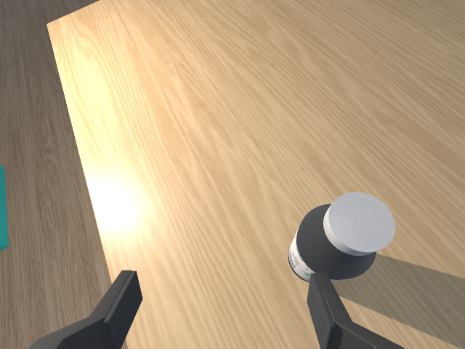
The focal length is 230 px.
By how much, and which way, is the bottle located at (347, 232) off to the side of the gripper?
6.1 centimetres right
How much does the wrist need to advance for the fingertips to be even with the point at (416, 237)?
About 11.7 centimetres
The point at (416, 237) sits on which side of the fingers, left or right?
Right
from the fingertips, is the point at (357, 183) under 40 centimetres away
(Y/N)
Y
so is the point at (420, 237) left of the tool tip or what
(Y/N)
N
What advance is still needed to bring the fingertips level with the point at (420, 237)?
About 11.7 centimetres
